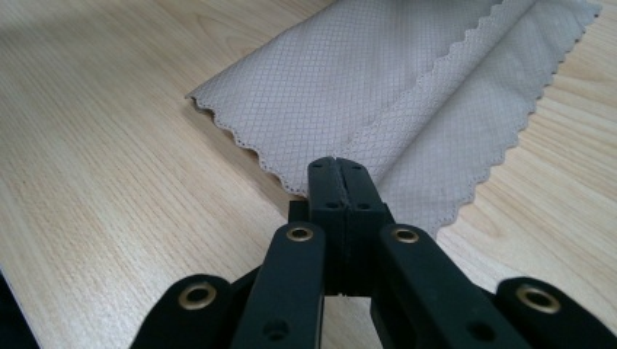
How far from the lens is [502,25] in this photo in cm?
19.1

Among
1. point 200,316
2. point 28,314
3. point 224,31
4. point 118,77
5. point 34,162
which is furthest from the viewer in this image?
point 224,31

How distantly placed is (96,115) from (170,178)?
0.06 meters

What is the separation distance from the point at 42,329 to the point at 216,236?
2.31 inches

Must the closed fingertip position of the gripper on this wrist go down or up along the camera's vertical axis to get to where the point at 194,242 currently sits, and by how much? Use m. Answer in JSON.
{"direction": "down", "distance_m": 0.018}

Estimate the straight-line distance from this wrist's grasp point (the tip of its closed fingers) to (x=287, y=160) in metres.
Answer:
0.02

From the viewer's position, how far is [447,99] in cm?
16.0

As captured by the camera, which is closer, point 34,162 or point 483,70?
point 34,162

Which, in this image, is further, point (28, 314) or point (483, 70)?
point (483, 70)

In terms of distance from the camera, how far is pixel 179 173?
13.2 cm

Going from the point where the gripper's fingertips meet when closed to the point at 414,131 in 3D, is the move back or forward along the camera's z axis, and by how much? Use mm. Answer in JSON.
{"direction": "forward", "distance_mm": 26}

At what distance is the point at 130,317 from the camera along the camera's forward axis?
0.10 meters

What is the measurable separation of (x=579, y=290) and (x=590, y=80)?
4.93 inches

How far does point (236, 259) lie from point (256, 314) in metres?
0.06

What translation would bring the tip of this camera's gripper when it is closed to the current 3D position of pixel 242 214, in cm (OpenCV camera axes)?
(-3.4, 0.9, 1.0)

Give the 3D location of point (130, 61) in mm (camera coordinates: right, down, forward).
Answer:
(-97, -61, 171)

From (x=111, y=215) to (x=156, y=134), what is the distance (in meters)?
0.04

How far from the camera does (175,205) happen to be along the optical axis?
124mm

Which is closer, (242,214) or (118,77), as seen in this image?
(242,214)

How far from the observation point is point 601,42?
0.19 meters

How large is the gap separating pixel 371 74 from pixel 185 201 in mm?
112

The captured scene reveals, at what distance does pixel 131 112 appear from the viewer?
0.15 meters

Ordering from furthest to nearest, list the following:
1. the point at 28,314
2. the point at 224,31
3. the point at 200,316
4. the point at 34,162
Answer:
the point at 224,31 → the point at 34,162 → the point at 28,314 → the point at 200,316

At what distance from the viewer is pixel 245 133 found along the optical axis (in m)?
0.13

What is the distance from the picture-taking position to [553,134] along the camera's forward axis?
149 millimetres

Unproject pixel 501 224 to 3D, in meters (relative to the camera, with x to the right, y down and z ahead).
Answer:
(0.075, 0.020, 0.123)

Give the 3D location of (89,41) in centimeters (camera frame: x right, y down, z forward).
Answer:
(-12.6, -7.7, 18.1)
